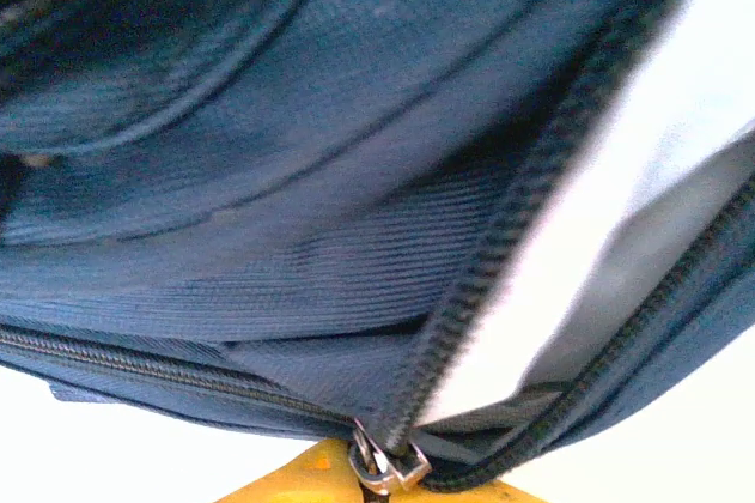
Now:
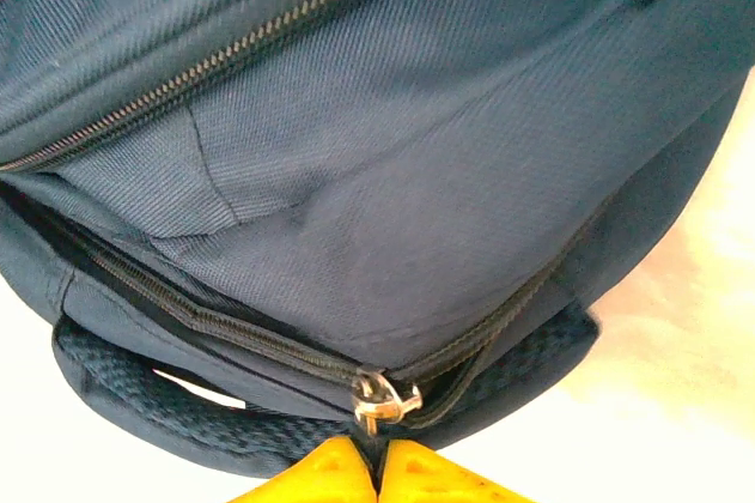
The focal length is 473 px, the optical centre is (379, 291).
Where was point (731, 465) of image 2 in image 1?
[731, 495]
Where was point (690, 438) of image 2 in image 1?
[678, 479]
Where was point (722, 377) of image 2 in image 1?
[682, 394]
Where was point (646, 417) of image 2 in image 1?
[621, 470]
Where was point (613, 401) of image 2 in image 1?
[578, 464]
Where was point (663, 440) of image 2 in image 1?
[649, 491]
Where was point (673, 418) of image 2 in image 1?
[650, 461]
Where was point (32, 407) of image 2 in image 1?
out of view
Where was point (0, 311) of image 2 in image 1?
out of view
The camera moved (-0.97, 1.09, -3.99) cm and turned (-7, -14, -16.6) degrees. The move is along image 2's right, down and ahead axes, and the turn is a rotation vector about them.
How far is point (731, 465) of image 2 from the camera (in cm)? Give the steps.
Match in image 1: (731, 495)
Lens distortion: small
With the camera's turn undone = (731, 495) rotated by (7, 14, 16.6) degrees = (833, 590)
Shift in y = 590 - 465 = 125 px
Pixels from centre = 590 - 291 = 299 px
Depth = (focal length * move down - pixels from centre * move ahead) / shift = (473 * 1.09 - 299 * (-3.99)) / 125 = (515.57 - (-1193.01)) / 125 = 1708.58 / 125 = 13.7 cm
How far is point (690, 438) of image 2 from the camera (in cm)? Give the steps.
Match in image 1: (678, 479)
Lens distortion: small
With the camera's turn undone = (678, 479) rotated by (7, 14, 16.6) degrees = (773, 548)
Shift in y = 548 - 438 = 110 px
Pixels from centre = 548 - 291 = 257 px
Depth = (focal length * move down - pixels from centre * move ahead) / shift = (473 * 1.09 - 257 * (-3.99)) / 110 = (515.57 - (-1025.43)) / 110 = 1541 / 110 = 14.0 cm
